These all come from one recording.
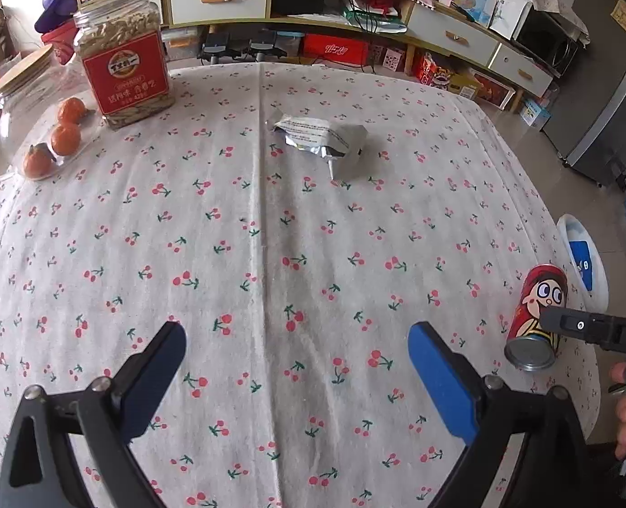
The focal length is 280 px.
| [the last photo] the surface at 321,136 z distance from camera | 219 mm |
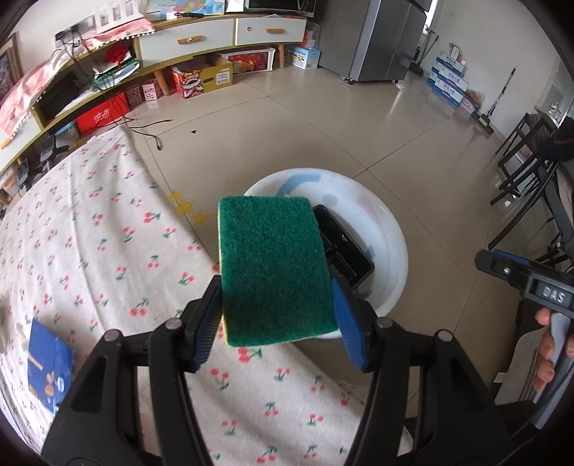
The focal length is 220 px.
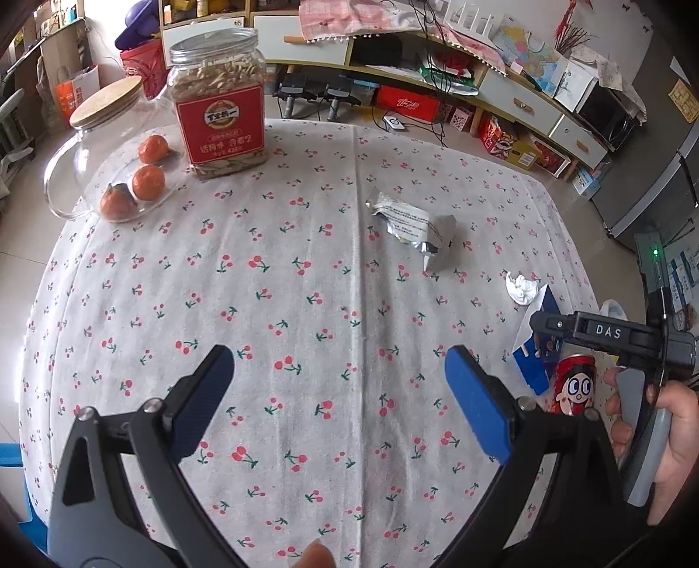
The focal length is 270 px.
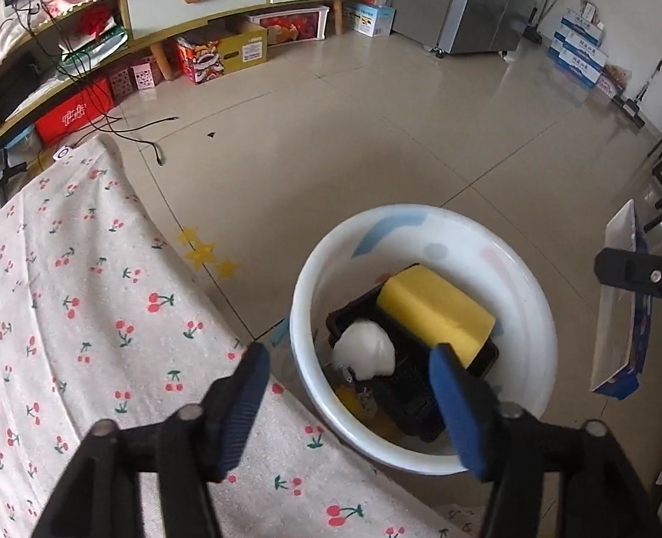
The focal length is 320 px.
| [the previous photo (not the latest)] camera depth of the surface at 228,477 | 135 mm |
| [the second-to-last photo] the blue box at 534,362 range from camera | 194 mm |
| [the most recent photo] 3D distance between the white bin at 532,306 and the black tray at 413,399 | 116 mm |
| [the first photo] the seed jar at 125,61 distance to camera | 172 mm |
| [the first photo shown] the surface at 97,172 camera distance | 202 mm |
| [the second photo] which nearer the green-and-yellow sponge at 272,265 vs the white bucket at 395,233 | the green-and-yellow sponge |
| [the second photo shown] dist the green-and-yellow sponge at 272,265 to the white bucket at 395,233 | 179 mm |
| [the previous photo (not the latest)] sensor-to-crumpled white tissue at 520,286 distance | 245 mm |
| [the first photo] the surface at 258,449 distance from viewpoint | 135 mm |
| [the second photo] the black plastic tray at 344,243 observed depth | 259 mm |
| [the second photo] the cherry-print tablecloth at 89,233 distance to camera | 164 mm |
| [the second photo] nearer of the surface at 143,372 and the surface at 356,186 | the surface at 143,372 |
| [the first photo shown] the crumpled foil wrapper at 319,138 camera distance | 218 mm |
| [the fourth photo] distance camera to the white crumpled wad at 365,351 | 196 mm |
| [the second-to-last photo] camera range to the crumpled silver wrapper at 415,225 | 229 mm |
